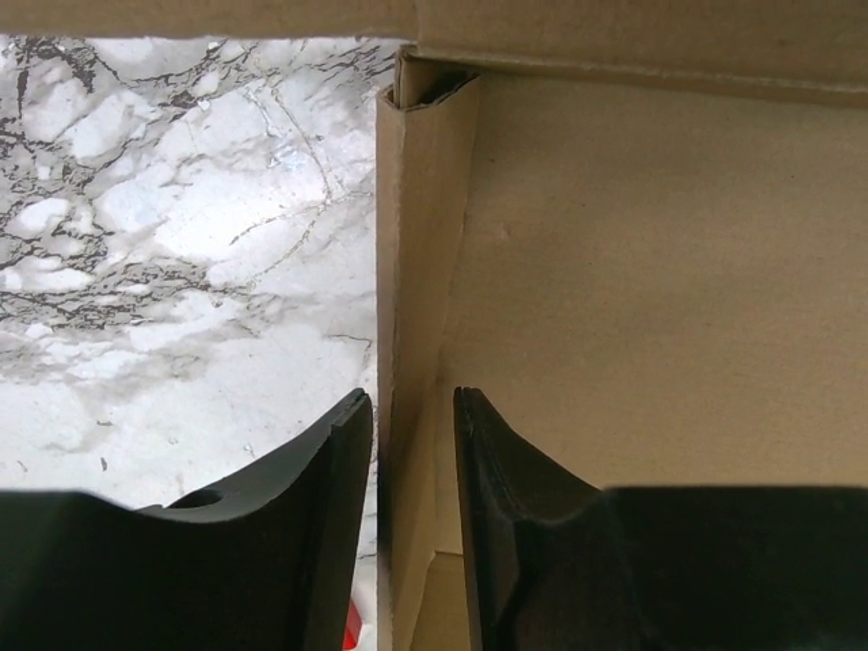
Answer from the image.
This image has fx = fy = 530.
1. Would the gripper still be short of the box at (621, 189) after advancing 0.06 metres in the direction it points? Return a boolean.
false
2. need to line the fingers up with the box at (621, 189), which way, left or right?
right
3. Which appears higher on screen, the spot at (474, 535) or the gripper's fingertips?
the gripper's fingertips
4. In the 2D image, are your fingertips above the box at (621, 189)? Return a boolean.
false
